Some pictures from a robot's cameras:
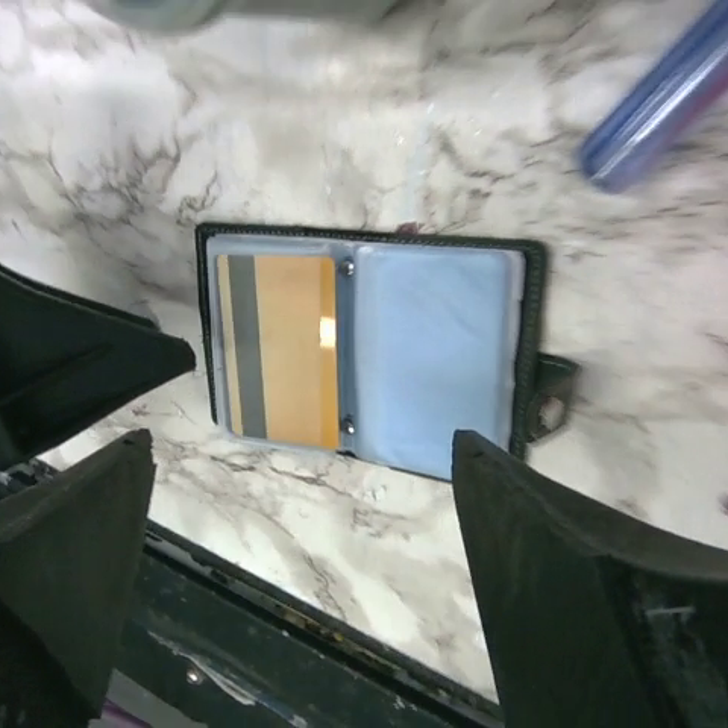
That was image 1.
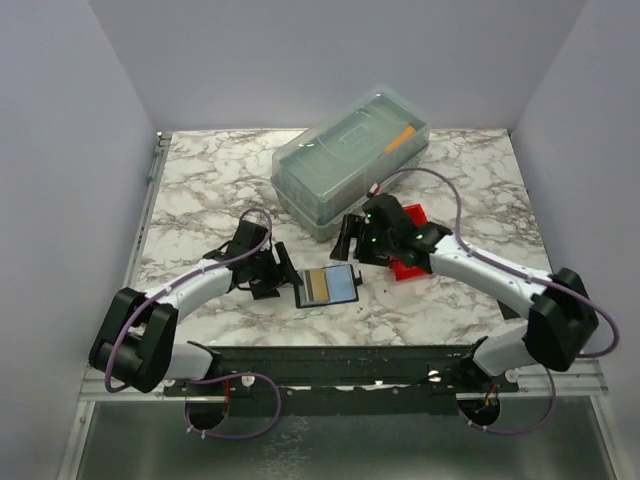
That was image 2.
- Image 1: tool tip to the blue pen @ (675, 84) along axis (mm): 84
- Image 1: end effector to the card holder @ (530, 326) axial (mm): 70
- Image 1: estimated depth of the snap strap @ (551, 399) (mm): 223
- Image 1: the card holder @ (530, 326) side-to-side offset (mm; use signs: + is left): -81
